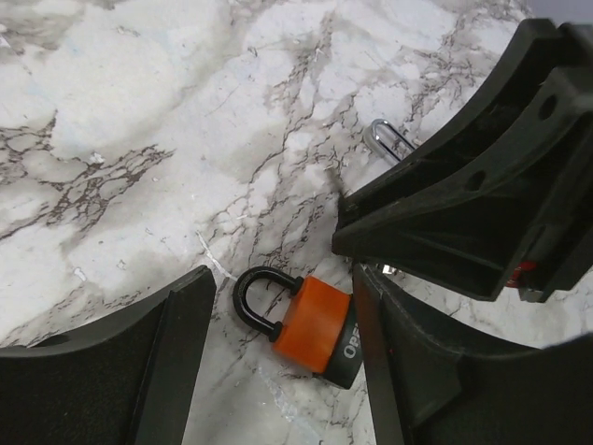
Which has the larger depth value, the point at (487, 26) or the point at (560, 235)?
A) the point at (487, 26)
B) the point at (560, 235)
A)
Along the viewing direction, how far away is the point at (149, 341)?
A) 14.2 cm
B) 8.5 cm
B)
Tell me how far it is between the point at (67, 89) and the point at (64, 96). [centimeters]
0.5 cm
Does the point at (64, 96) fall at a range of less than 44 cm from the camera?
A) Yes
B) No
A)
